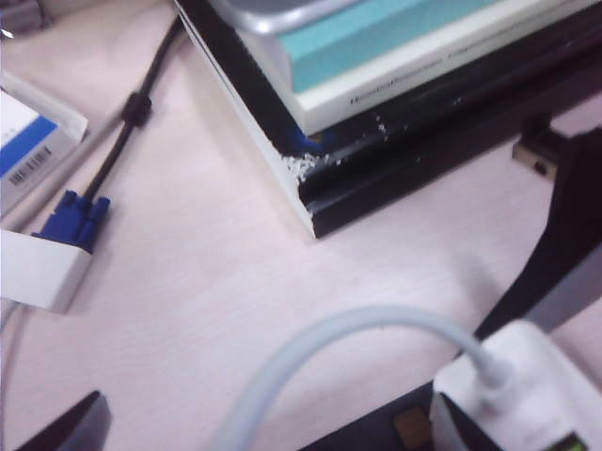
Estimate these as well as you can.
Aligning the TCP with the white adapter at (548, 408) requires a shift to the right.
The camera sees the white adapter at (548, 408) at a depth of 0.102m.
